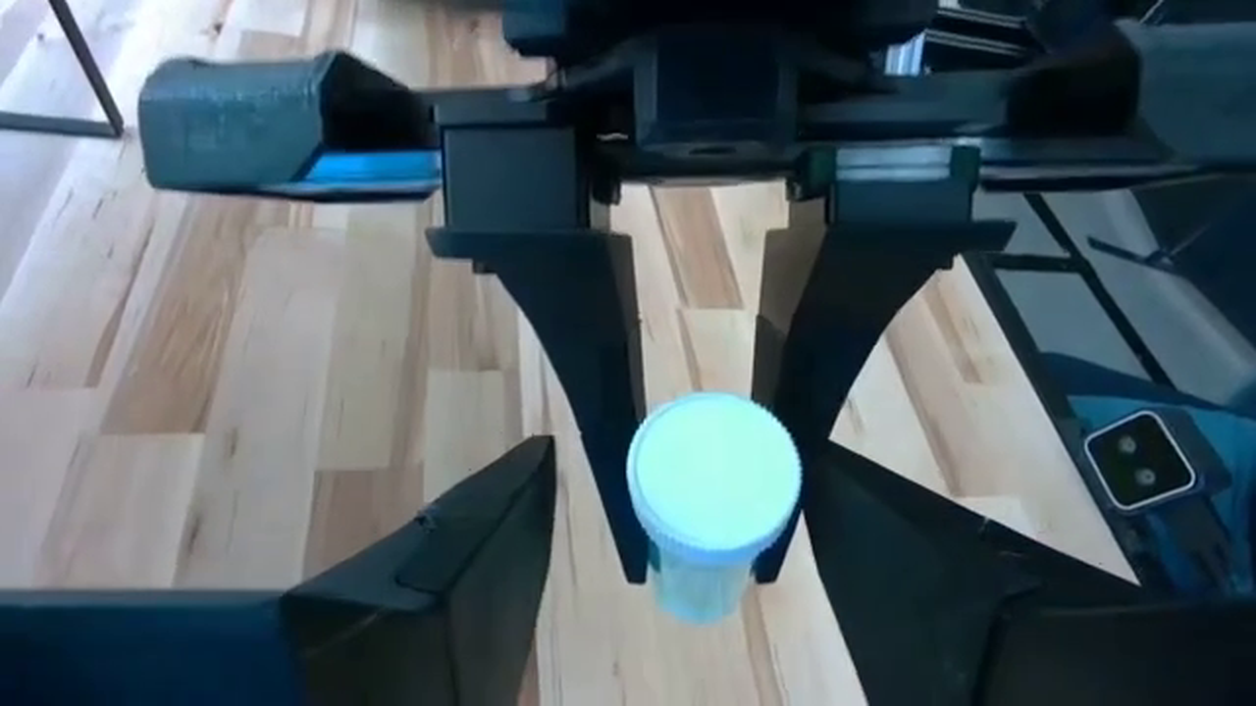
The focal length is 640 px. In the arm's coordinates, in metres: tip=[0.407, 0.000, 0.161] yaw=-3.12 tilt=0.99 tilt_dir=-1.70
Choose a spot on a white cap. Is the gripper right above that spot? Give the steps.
White cap: at (713, 453)
Going straight down, the gripper lands at: (690, 469)
Gap right in the picture ~ -0.001 m
Gap up in the picture ~ -0.005 m, ignoring height (the point only appears above the landing spot because of the viewpoint)
Picture right, in the arm's axes = (cos(yaw), sin(yaw)) = (cos(-3.12), sin(-3.12)) = (-1.000, -0.022)
Picture up, in the arm's axes = (-sin(yaw), cos(yaw)) = (0.022, -1.000)
Move = gap right * picture right + gap up * picture up = -0.001 * (-1.000, -0.022) + (-0.005) * (0.022, -1.000) = (0.001, 0.005) m
Goal = tip + move = (0.407, 0.000) + (0.001, 0.005) = (0.408, 0.005) m
Distance to move = sqrt(0.001**2 + 0.005**2) = 0.005 m
Lined up (within 0.02 m)? 0.005 < 0.02, so yes
